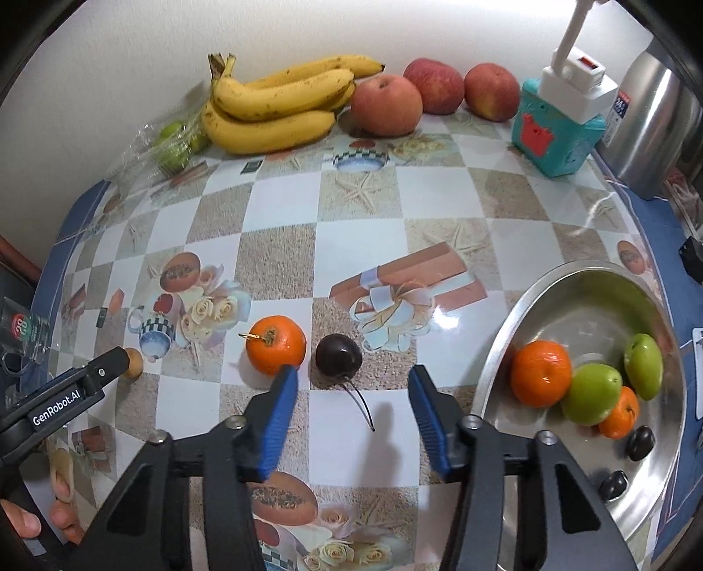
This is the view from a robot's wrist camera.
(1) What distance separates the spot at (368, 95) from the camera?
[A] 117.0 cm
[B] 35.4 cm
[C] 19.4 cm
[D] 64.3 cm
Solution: [C] 19.4 cm
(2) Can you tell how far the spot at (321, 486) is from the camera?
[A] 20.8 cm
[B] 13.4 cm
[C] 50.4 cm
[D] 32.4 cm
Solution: [B] 13.4 cm
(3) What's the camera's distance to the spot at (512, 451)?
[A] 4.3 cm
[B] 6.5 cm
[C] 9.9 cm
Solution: [B] 6.5 cm
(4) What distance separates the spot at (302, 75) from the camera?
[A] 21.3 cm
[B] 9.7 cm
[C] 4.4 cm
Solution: [A] 21.3 cm
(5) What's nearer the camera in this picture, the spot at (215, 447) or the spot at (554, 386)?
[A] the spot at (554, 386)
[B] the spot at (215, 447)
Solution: [B] the spot at (215, 447)
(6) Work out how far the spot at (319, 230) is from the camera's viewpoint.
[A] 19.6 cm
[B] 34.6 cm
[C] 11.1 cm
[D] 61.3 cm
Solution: [A] 19.6 cm
